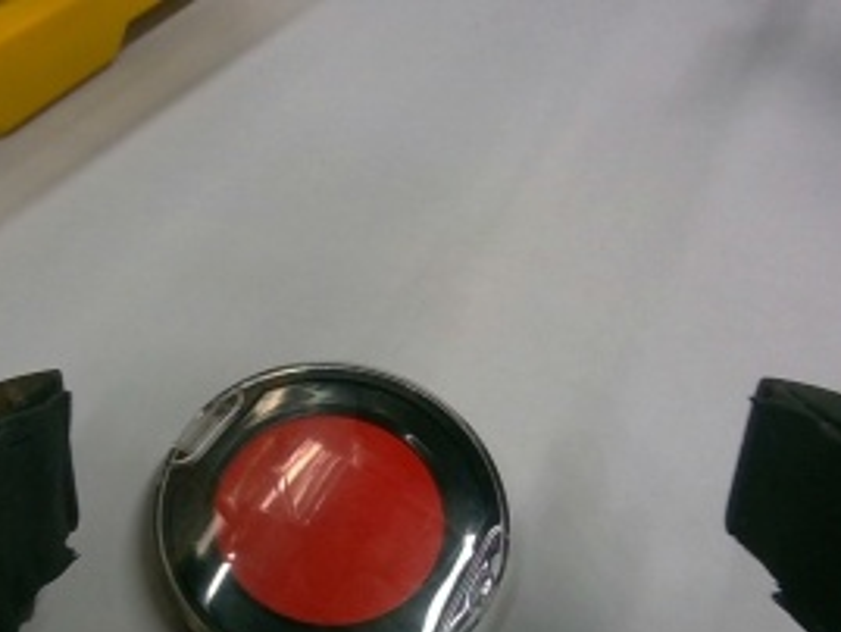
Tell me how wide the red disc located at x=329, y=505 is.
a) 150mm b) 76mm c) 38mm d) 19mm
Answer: c
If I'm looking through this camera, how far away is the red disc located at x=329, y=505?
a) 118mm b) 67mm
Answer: a
